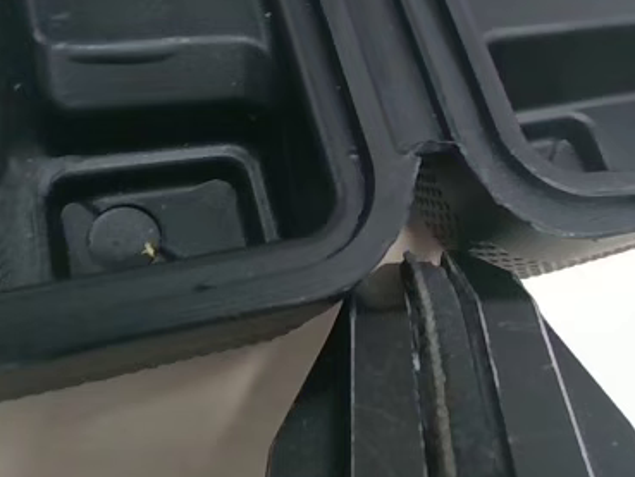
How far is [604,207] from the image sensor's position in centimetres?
8.2

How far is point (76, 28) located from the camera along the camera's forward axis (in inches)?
3.65

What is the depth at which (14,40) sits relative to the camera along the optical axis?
3.73 inches

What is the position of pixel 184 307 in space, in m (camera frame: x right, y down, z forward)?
(-0.013, 0.007, 0.070)

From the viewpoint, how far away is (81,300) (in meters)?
0.070

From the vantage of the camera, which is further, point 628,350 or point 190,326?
point 628,350

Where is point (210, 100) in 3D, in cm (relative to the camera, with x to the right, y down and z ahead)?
(-1.5, -2.0, 9.7)

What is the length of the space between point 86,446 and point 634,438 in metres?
0.068

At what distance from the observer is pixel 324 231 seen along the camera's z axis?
0.076m

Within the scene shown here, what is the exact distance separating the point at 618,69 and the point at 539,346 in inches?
2.39

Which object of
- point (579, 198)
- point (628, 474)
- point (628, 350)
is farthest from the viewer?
point (628, 350)

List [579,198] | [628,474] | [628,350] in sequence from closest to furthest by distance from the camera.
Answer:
[628,474] < [579,198] < [628,350]

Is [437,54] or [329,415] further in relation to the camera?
[437,54]

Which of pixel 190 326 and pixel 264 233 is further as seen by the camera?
pixel 264 233

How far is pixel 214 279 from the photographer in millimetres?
71

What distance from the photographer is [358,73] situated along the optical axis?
8.8 centimetres

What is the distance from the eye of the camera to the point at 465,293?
0.261ft

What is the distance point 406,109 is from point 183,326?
39 millimetres

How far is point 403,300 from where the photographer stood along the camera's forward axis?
79 mm

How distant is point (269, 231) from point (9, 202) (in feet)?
0.111

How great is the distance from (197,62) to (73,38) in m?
0.016

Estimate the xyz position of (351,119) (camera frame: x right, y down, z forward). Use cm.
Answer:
(0.4, -1.5, 8.5)

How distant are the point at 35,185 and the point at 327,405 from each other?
5.1 cm
